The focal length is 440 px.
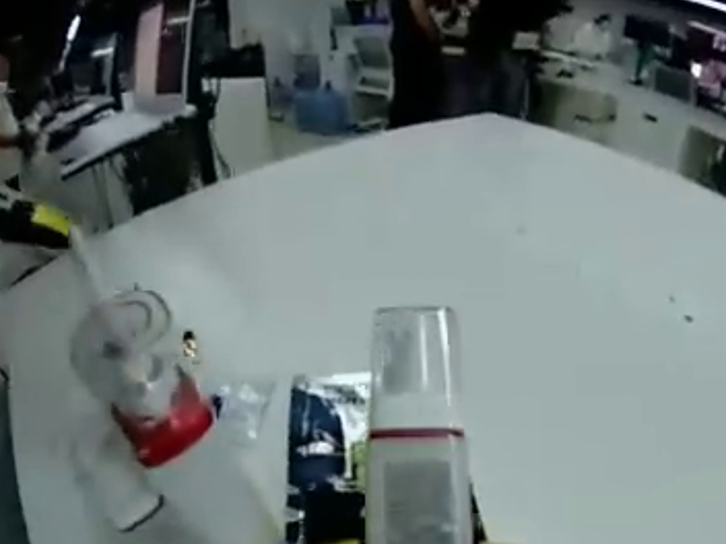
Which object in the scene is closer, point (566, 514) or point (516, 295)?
point (566, 514)

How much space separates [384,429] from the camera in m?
0.111

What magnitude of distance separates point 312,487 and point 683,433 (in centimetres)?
27.4

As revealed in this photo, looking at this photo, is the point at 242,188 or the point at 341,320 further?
the point at 242,188

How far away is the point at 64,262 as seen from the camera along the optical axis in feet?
1.829

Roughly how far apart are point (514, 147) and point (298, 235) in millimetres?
534

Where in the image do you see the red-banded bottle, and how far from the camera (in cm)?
(141, 394), 13.1 cm

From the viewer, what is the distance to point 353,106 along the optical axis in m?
3.482

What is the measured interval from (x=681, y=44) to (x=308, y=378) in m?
4.930

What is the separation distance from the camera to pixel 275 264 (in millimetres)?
473

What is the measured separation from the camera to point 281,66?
404.4 cm

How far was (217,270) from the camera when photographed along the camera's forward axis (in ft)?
1.553

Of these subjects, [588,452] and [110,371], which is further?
[588,452]

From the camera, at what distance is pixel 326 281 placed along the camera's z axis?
1.432 ft

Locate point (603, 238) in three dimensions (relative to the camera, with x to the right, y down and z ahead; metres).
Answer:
(0.302, -0.054, 0.495)

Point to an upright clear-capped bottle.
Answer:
[417, 522]

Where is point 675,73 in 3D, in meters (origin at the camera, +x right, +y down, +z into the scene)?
(2.558, -1.919, 2.774)

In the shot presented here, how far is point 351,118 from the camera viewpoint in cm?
354.2

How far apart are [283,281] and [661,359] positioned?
14.63 inches
